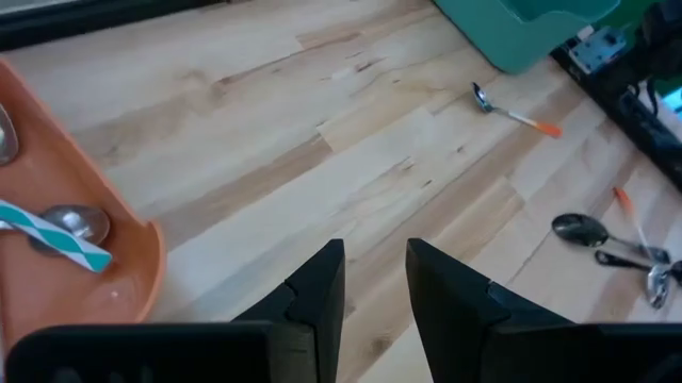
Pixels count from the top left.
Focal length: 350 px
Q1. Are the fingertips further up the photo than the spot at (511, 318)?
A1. Yep

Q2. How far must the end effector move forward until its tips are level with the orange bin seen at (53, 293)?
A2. 10.3 cm

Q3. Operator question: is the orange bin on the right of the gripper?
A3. Nope

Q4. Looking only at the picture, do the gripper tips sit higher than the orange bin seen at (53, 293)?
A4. Yep

